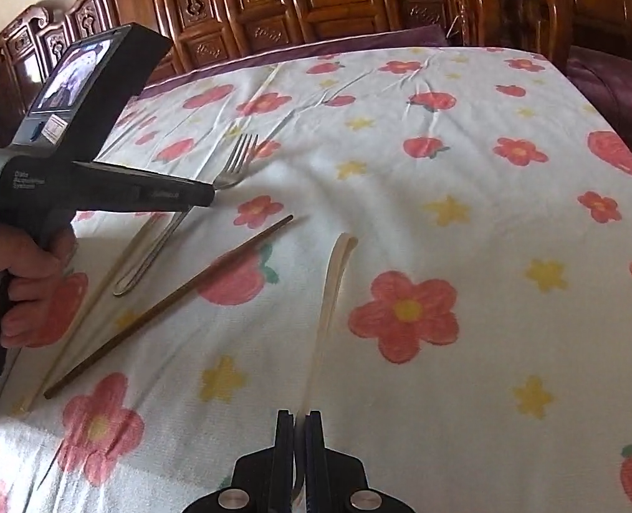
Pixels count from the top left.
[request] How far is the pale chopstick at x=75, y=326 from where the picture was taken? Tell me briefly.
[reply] Maybe 23.9 cm.
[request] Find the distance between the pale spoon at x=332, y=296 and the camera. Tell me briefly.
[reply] 20.1 cm.
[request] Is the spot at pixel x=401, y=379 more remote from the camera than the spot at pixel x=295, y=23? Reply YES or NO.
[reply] NO.
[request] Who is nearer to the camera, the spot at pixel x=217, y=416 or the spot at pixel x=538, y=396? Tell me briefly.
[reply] That would be the spot at pixel x=538, y=396.
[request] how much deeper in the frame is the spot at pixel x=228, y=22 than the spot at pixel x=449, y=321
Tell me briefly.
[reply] 90.2 cm, approximately.
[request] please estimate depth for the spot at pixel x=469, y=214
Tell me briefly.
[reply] Maybe 22.9 cm.
